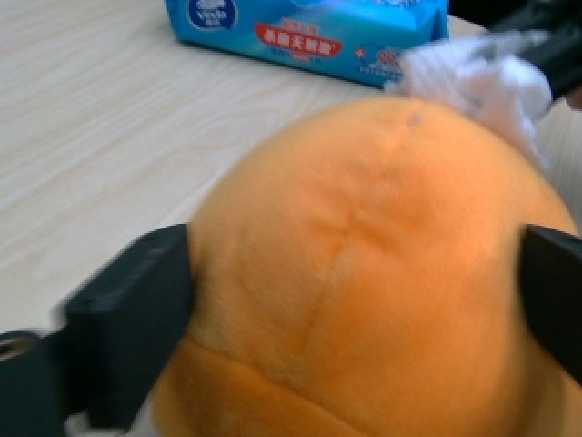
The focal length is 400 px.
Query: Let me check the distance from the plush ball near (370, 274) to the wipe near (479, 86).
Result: approx. 69 millimetres
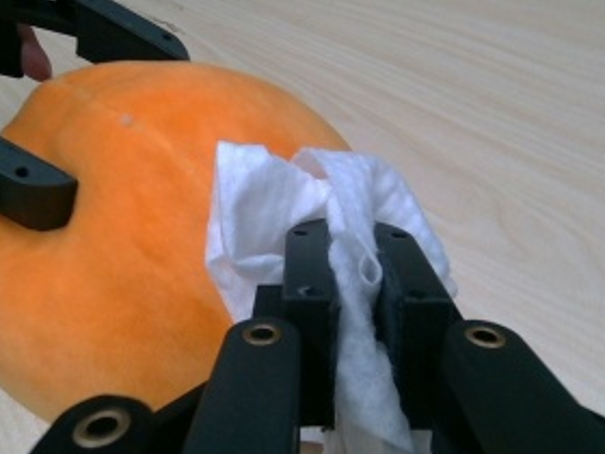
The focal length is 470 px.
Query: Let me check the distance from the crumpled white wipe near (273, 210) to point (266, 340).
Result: approx. 38 millimetres
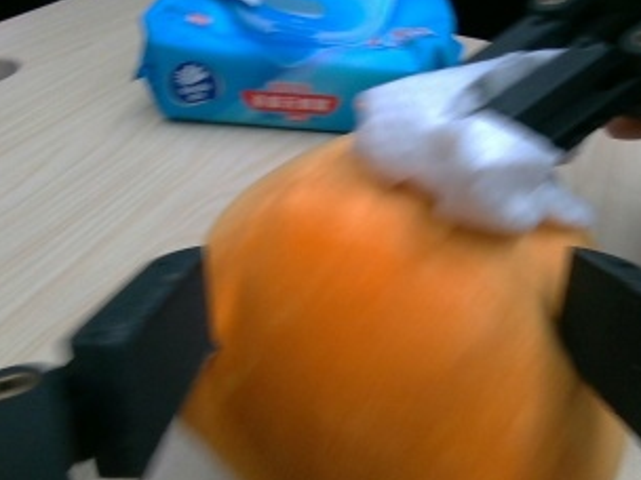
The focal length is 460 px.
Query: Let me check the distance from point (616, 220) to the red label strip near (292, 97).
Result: approx. 201 millimetres
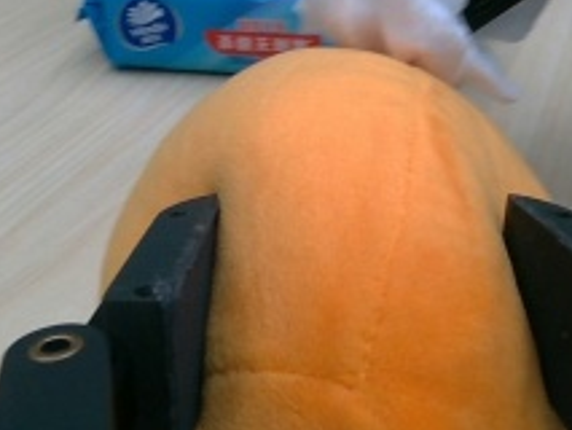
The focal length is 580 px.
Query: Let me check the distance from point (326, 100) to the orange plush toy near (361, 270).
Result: approx. 30 millimetres
